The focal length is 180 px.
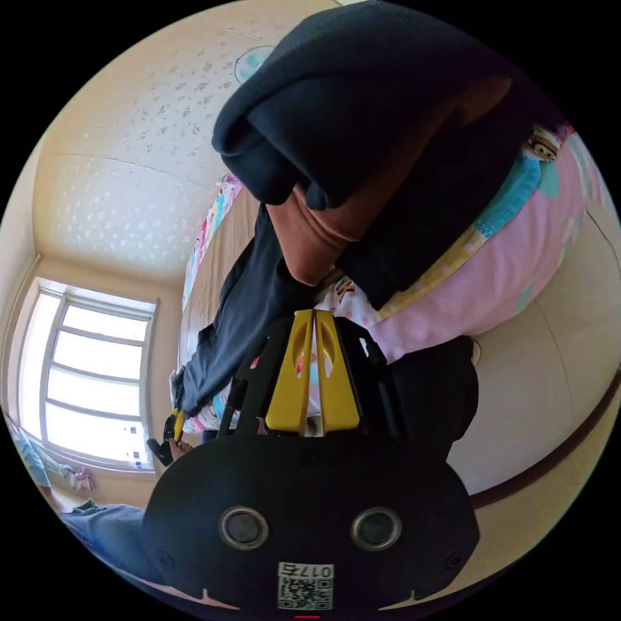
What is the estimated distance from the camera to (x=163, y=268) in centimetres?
180.2

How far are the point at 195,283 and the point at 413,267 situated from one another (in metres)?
1.382

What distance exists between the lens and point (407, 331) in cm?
14.9

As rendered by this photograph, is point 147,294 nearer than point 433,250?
No

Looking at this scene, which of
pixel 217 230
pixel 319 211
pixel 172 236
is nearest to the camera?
pixel 319 211

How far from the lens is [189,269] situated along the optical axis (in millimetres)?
1666

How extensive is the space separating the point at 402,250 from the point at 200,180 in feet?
6.163

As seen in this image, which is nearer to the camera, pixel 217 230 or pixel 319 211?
pixel 319 211

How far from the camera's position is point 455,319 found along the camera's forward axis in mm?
128

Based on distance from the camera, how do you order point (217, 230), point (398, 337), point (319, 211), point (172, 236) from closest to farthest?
1. point (319, 211)
2. point (398, 337)
3. point (217, 230)
4. point (172, 236)

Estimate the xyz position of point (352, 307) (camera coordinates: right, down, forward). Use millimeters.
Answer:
(44, -10, 186)

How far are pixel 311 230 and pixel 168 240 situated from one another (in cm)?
225.4

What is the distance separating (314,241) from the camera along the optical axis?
4.91 inches

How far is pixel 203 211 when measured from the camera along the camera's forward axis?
4.691ft

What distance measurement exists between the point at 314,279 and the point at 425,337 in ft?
0.370

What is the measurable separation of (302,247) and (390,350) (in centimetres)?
12.2

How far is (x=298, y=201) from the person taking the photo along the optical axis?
11.7 cm

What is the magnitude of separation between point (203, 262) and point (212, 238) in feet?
0.542

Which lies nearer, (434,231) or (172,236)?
(434,231)

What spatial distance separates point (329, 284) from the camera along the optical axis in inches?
8.93

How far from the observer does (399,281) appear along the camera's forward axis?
132mm

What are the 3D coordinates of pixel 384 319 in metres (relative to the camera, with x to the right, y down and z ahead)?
(0.070, 0.002, 0.162)

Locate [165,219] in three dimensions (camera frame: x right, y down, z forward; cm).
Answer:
(-146.8, -99.2, 132.9)
